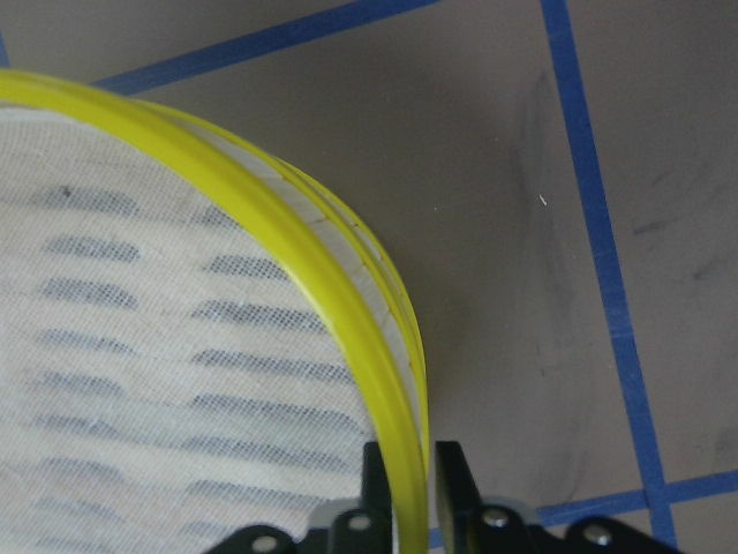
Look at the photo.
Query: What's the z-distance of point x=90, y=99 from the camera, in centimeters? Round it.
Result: 12 cm
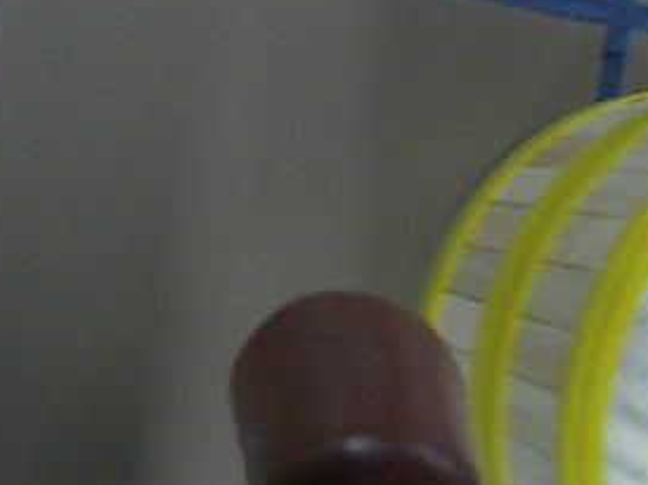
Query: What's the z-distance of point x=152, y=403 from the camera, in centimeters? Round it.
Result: 40 cm
